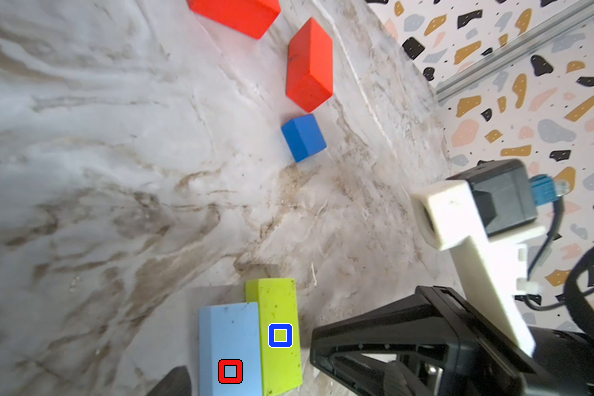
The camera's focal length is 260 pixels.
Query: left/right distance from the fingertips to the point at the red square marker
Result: left 2.9 centimeters
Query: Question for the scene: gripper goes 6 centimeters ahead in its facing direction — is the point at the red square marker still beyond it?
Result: no
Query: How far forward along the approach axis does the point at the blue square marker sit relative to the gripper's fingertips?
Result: 4.9 centimeters
